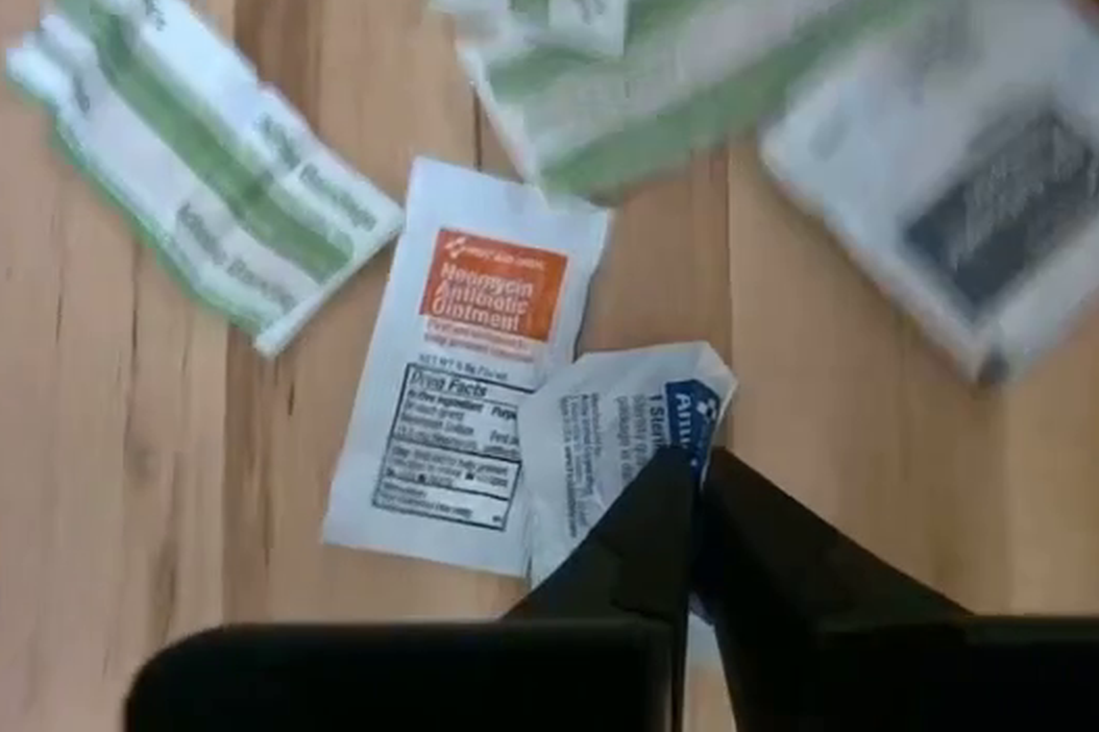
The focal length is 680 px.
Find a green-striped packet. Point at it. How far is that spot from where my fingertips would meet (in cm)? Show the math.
Where the fingertips would meet: at (702, 471), depth ≈ 10.9 cm
Green-striped packet: at (259, 217), depth ≈ 11.3 cm
Forward = object depth − fingertip depth = 11.3 − 10.9 = 0.4 cm
Right of the fingertips ≈ -7.4 cm
Down from the fingertips ≈ -4.2 cm
Distance = √(forward² + right² + down²) = √(0.4² + (-7.4)² + (-4.2)²) = 8.5 cm
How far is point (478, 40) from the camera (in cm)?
11.2
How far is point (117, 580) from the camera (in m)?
0.114
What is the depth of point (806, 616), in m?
0.058
